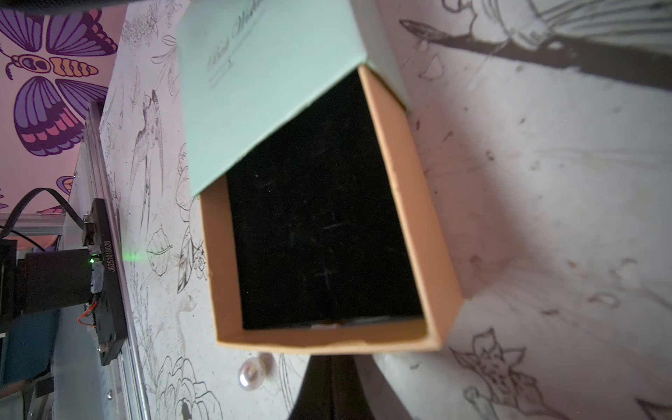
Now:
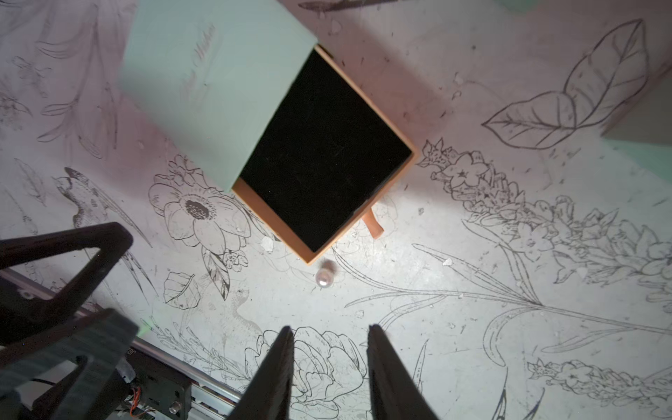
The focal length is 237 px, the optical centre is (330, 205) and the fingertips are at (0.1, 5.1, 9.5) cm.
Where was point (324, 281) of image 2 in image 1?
[246, 380]
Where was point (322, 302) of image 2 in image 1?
[239, 395]
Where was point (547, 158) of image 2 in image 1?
out of view
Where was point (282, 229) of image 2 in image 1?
[224, 270]
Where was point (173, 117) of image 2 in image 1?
[190, 81]
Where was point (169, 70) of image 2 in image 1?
[213, 31]
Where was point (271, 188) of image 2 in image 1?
[241, 214]
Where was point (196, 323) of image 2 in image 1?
[152, 291]
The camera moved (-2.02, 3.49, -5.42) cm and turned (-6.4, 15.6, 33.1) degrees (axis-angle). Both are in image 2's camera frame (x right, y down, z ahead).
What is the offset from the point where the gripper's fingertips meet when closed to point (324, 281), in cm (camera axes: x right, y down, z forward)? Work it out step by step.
Same point in image 1: (246, 380)
Lens distortion: small
With the camera's turn undone = (246, 380) rotated by (6.4, -15.6, -33.1) degrees = (287, 388)
Disparity in y = 388 − 281 = 107 px
Pixels from centre = 388 − 205 = 183 px
Depth = (focal length × move down − pixels from centre × move ahead) / disparity = (237 × 3.49 − 183 × (-5.42)) / 107 = (827.13 − (-991.86)) / 107 = 1818.99 / 107 = 17.0 cm
Right of the camera ≈ -0.4 cm
Down from the camera ≈ 5.1 cm
Offset = (right, down, depth) − fingertips = (-0.4, 5.1, 17.0) − (0.1, 5.1, 9.5) = (-0.5, 0.0, 7.5) cm
If I closed now, would that point be between the fingertips? no
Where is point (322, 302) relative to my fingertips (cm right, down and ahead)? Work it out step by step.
Same point in image 1: (239, 395)
Lens distortion: small
With the camera's turn undone = (239, 395) rotated by (6.4, -15.6, -33.1) degrees = (290, 403)
Disparity in y = 403 − 302 = 101 px
Pixels from centre = 403 − 205 = 198 px
Depth = (focal length × move down − pixels from centre × move ahead) / disparity = (237 × 3.49 − 198 × (-5.42)) / 101 = (827.13 − (-1073.16)) / 101 = 1900.29 / 101 = 18.8 cm
Right of the camera ≈ -0.6 cm
Down from the camera ≈ 7.2 cm
Offset = (right, down, depth) − fingertips = (-0.6, 7.2, 18.8) − (0.1, 5.1, 9.5) = (-0.7, 2.1, 9.3) cm
If I closed now, would that point be between the fingertips? no
